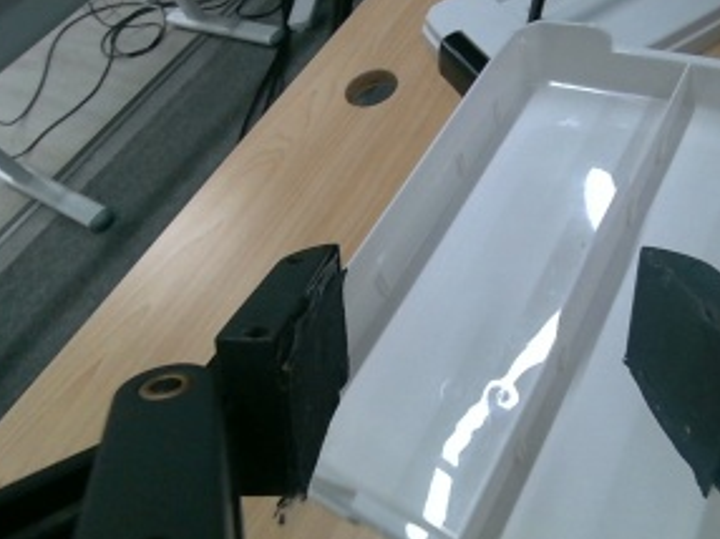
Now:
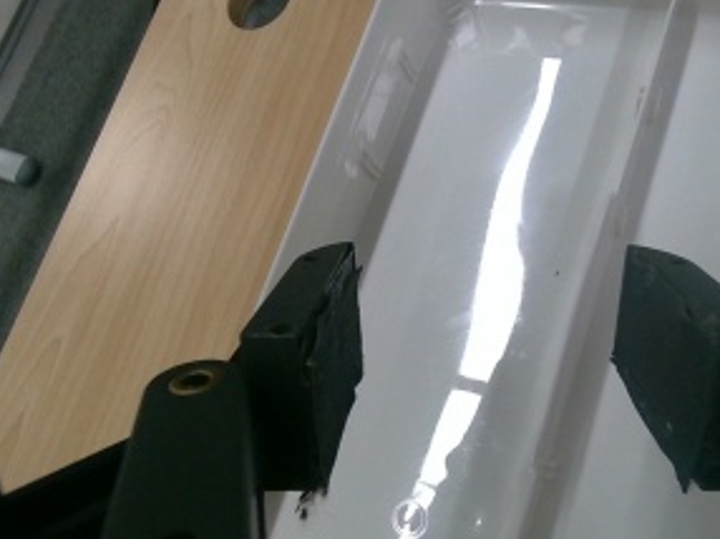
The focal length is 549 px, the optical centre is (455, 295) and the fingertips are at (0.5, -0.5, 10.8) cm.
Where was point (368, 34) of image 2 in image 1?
[474, 89]
